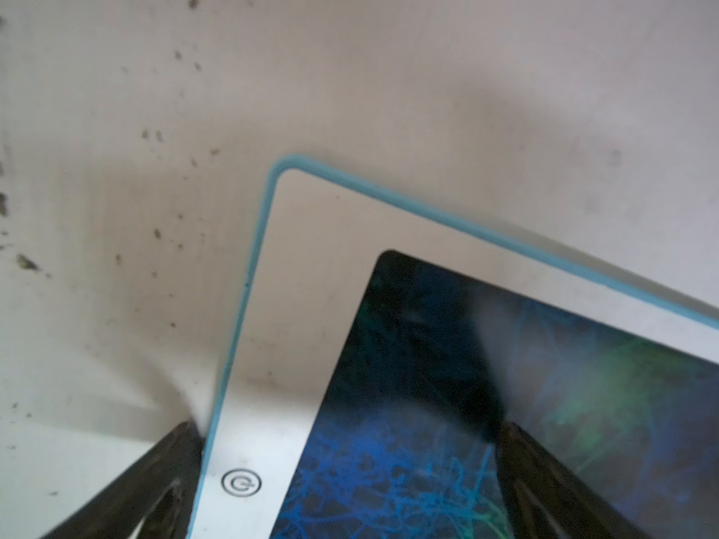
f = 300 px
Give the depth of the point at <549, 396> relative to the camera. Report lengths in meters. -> 0.098 m
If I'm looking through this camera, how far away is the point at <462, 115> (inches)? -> 2.6 in
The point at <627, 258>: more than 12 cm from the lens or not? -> no
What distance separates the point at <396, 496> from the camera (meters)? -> 0.110 m
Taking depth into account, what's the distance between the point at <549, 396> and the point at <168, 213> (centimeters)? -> 11.9 cm
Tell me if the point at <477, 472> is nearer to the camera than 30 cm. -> yes
